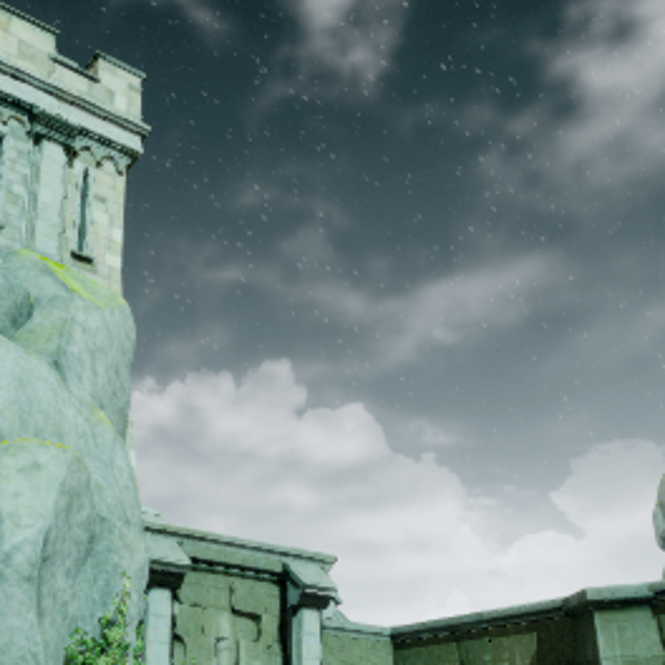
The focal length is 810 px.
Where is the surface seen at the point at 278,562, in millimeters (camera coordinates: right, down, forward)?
(-1093, 4662, 15752)

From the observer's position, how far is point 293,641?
49.8 feet

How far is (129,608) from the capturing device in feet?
37.1

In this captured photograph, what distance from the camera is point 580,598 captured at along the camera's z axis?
14310 millimetres

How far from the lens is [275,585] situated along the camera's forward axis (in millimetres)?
15769

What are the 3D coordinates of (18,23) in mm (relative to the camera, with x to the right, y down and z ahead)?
(-6790, -6420, 17930)

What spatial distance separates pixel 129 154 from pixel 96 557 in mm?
10323

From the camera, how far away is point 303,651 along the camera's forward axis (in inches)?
594

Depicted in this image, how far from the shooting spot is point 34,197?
16332 millimetres

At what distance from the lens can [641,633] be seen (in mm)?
13752

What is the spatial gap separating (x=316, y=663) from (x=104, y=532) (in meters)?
5.96

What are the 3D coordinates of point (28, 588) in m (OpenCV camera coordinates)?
(-3.95, 3.30, 9.62)

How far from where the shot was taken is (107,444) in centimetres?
1326

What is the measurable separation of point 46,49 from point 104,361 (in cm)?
773

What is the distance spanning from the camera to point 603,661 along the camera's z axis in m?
13.6
